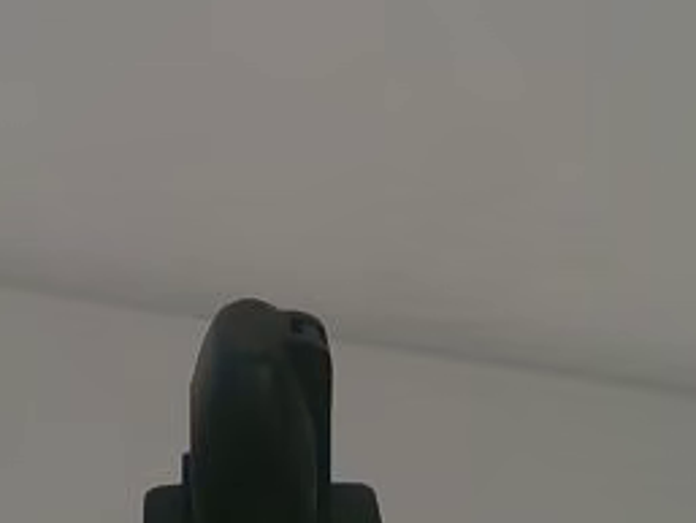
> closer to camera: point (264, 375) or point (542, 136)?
point (264, 375)
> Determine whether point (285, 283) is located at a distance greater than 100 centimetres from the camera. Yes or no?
no
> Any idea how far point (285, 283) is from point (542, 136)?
15.9 centimetres
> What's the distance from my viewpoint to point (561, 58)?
52.2 centimetres
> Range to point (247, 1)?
53.6 centimetres
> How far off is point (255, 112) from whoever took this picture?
55.8 centimetres
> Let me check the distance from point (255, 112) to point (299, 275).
9.4 centimetres
